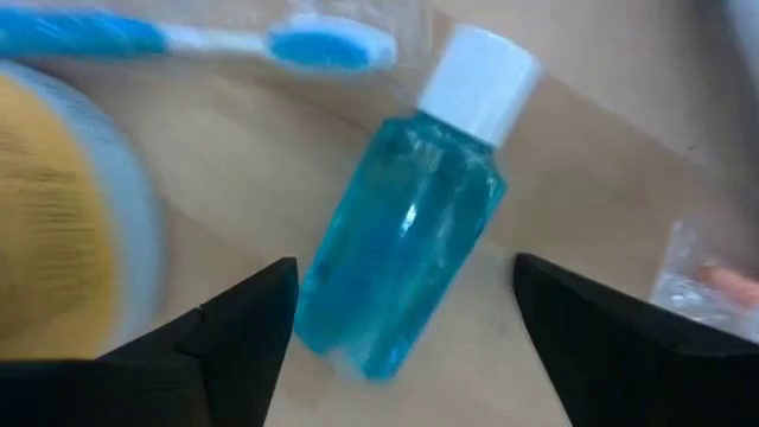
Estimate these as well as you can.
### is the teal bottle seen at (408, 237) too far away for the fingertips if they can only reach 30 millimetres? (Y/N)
N

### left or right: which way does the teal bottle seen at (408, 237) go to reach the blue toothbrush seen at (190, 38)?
Left

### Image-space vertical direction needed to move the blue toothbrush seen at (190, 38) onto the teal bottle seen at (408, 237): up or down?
Down

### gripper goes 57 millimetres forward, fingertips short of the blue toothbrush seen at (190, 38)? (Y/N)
N

